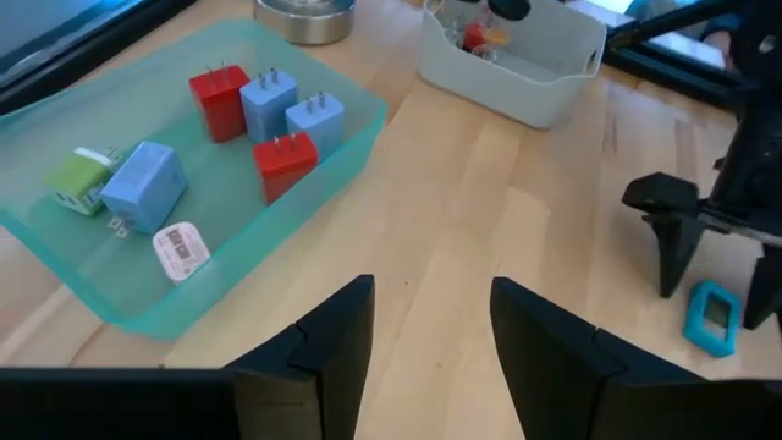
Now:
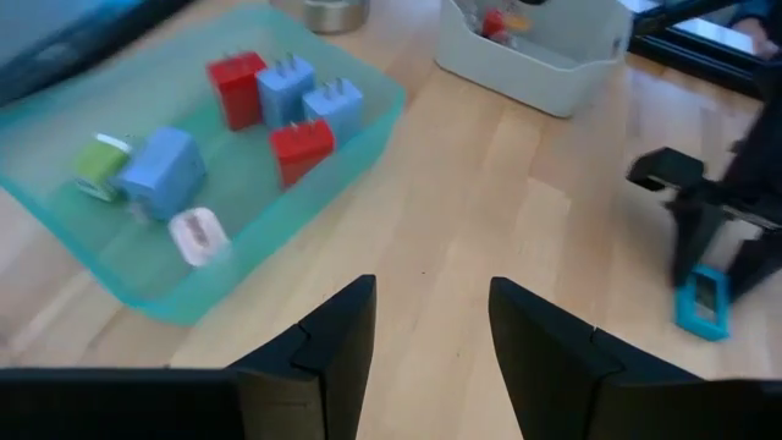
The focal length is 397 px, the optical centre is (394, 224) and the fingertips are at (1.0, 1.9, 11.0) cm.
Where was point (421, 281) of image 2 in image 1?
[404, 292]
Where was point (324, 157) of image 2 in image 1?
[307, 170]
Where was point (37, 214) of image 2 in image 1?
[14, 231]
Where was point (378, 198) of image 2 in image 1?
[361, 209]
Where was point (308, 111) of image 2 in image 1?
[291, 125]
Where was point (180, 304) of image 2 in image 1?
[162, 320]
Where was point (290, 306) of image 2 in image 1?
[274, 317]
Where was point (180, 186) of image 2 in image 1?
[162, 200]
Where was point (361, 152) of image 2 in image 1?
[343, 165]
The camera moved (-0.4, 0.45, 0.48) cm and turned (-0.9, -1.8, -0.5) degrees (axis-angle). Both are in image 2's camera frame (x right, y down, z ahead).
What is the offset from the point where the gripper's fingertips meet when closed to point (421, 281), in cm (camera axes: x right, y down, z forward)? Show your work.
Match in image 1: (404, 292)
Lens distortion: small
With the camera's turn undone = (404, 292) rotated by (0.9, 1.8, 0.5) degrees = (416, 286)
Disparity in x = 416 - 421 = -5 px, too small to triangulate
Depth by eye ≈ 31.9 cm
Right of the camera = (x - centre x) · depth / focal length = (421 - 394) · 31.9 / 397 = 2.2 cm
Down from the camera = (y - centre y) · depth / focal length = (281 - 224) · 31.9 / 397 = 4.6 cm
From the fingertips = (right, down, depth) - fingertips = (2.2, 4.6, 31.9) - (1.0, 1.9, 11.0) = (1.2, 2.7, 20.9) cm
Would closing now pinch that exact spot? no
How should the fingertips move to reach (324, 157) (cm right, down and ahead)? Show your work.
Match in image 1: (307, 170)
Lens distortion: small
With the camera's turn undone = (307, 170) rotated by (0.9, 1.8, 0.5) degrees = (320, 163)
Disparity in y = 163 - 157 = 6 px, too small to triangulate
Depth by eye ≈ 31.4 cm
Right of the camera = (x - centre x) · depth / focal length = (324 - 394) · 31.4 / 397 = -5.5 cm
Down from the camera = (y - centre y) · depth / focal length = (157 - 224) · 31.4 / 397 = -5.3 cm
From the fingertips = (right, down, depth) - fingertips = (-5.5, -5.3, 31.4) - (1.0, 1.9, 11.0) = (-6.5, -7.2, 20.4) cm
Would closing now pinch that exact spot? no
